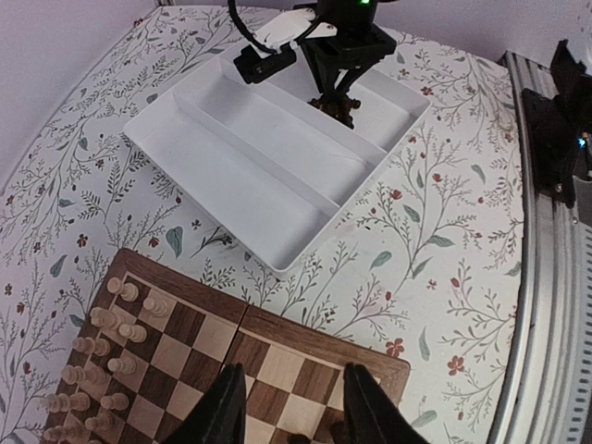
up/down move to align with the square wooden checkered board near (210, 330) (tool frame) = Down 10.0 centimeters
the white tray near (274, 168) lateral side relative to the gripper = Left
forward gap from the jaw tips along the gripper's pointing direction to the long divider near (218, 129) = 29.0 centimeters
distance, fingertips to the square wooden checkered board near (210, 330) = 16.8 centimeters
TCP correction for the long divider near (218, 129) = Left 8.6 centimeters, up 3.1 centimeters
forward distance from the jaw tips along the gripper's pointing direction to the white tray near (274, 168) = 24.6 centimeters
